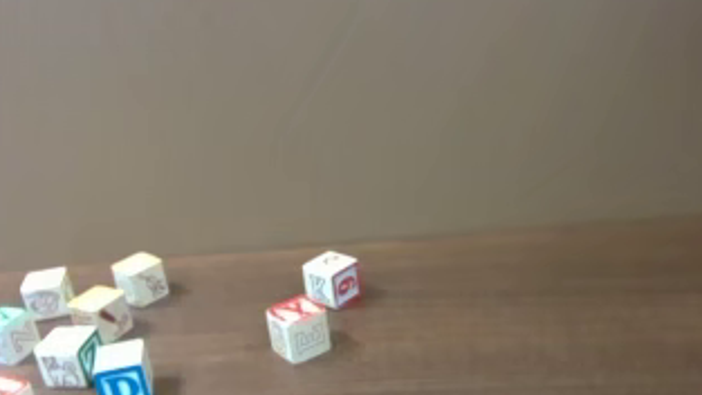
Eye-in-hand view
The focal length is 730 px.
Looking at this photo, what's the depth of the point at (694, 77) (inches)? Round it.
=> 23 in.
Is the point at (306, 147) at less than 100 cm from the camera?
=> Yes.
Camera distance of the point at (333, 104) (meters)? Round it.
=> 0.60 m.
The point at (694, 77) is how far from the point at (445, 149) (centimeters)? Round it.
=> 20 cm.
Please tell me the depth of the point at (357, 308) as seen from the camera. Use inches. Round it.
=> 21 in.
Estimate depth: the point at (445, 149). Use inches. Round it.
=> 24 in.
